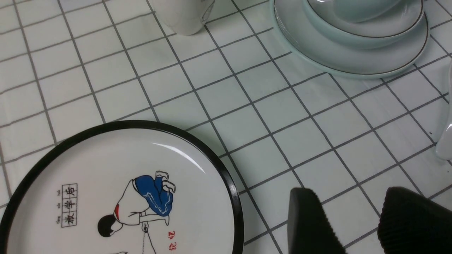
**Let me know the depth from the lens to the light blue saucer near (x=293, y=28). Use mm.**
371 mm

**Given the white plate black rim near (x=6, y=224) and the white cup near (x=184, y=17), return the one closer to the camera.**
the white plate black rim

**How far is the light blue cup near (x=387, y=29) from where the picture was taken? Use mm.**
345 mm

